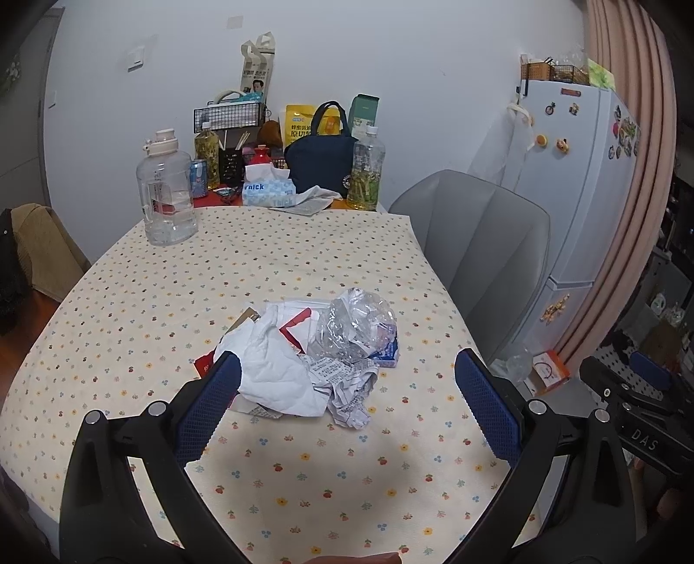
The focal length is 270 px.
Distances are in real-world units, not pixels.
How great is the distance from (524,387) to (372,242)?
4.006ft

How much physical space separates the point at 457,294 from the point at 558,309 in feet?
2.415

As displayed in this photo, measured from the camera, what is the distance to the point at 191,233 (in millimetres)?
485

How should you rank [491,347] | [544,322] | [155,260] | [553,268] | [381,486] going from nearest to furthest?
[381,486] → [155,260] → [491,347] → [553,268] → [544,322]

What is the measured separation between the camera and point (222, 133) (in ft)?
2.562

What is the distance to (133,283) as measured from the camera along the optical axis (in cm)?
33.6

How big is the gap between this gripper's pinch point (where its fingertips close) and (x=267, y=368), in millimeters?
100

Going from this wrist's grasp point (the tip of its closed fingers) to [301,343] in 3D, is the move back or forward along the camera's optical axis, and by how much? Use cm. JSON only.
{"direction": "forward", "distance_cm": 13.1}

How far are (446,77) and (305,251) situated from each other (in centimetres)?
103.1

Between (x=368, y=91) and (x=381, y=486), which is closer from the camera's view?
(x=381, y=486)

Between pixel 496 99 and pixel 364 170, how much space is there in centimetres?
90.0

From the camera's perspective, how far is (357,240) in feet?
1.790

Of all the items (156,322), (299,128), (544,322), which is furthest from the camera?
(544,322)

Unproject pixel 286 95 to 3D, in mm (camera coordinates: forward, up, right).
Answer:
(850, 716, -236)

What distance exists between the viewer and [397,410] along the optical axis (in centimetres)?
24.0

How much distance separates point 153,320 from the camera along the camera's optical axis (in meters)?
0.285

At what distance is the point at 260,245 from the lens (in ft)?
1.588

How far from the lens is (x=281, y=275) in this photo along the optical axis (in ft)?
1.332

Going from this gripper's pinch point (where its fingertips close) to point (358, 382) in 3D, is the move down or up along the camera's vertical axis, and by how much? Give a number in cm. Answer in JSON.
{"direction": "down", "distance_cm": 5.4}

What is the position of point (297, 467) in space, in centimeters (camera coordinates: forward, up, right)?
(18.0, -15.9, -4.1)

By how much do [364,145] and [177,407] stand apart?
0.693 meters

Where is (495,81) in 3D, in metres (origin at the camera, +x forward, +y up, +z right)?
(0.848, 0.922, 0.701)

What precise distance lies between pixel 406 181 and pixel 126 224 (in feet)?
4.599

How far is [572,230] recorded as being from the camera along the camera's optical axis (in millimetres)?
752

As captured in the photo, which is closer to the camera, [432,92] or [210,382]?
[210,382]

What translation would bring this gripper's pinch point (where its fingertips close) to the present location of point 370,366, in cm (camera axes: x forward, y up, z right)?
(11.2, -4.9, 2.3)

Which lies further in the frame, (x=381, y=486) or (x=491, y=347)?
(x=491, y=347)
